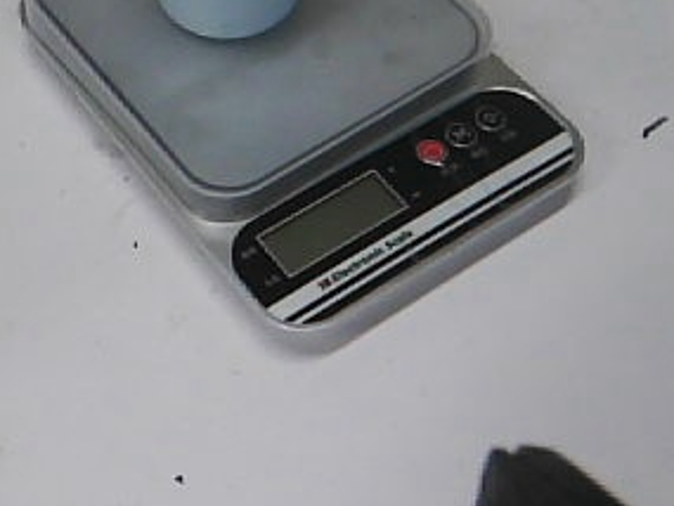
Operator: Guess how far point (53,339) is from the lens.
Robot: 0.409 m
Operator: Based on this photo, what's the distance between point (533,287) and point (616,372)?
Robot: 0.043 m
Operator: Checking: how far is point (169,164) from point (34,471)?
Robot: 0.117 m
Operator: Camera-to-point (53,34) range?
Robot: 0.446 m
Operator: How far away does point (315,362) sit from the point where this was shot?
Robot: 0.412 m
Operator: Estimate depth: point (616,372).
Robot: 0.419 m
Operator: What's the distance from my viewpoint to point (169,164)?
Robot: 0.413 m
